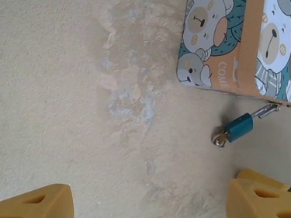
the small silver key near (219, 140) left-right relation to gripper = right
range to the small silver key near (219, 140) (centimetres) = 27.9
